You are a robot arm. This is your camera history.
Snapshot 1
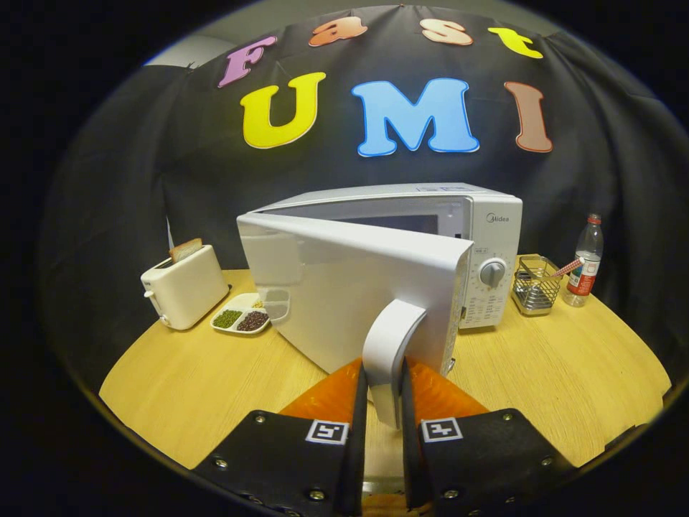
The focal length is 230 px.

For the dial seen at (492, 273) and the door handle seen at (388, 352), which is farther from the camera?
the dial

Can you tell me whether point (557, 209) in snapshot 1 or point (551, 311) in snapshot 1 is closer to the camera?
point (551, 311) in snapshot 1

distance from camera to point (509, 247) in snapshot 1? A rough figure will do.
252 mm

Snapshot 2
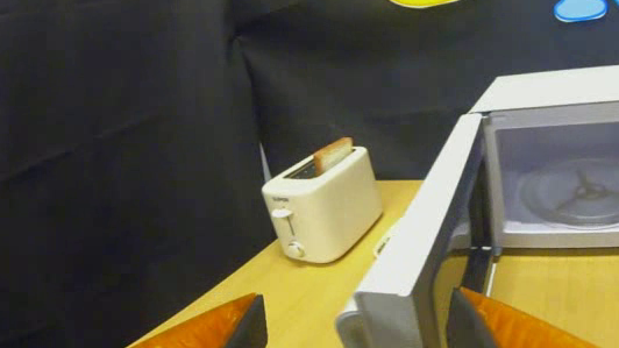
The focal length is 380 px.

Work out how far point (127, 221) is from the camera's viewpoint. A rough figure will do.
803 mm

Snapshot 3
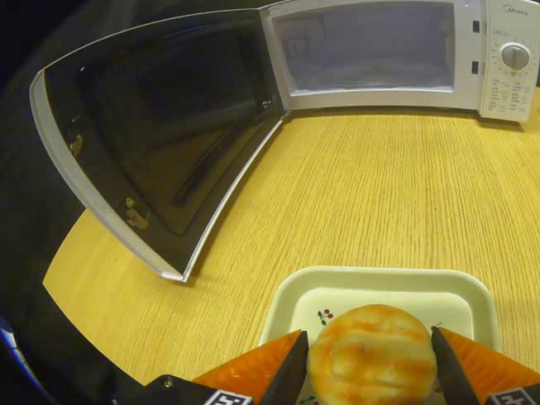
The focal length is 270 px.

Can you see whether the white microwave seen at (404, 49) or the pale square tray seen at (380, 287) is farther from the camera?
the white microwave

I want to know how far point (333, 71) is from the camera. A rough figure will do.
377 mm

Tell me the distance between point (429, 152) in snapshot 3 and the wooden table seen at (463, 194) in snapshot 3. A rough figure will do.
88 mm

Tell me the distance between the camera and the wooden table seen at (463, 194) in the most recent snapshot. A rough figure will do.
208 mm

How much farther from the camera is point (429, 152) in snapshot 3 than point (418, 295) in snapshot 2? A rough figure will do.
100 mm

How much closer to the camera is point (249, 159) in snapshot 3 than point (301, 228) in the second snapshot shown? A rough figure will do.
250 mm

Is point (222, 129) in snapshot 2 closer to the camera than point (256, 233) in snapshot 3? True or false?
false

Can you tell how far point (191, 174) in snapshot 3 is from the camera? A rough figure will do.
262 mm

